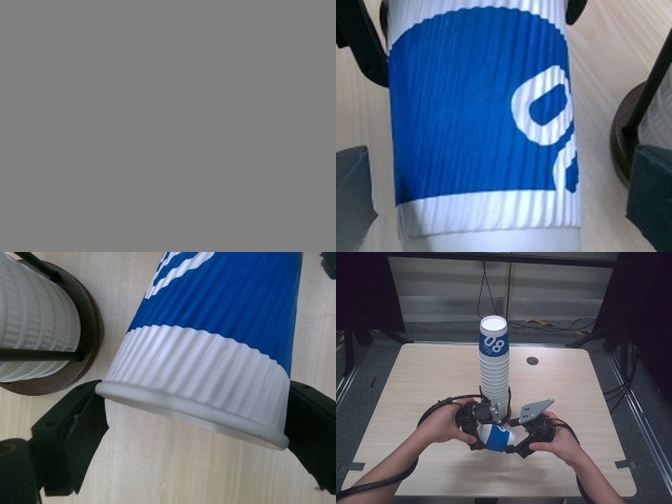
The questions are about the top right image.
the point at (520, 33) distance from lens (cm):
8.2
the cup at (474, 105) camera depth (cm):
7.5
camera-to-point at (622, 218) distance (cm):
18.8
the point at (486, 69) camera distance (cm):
7.7
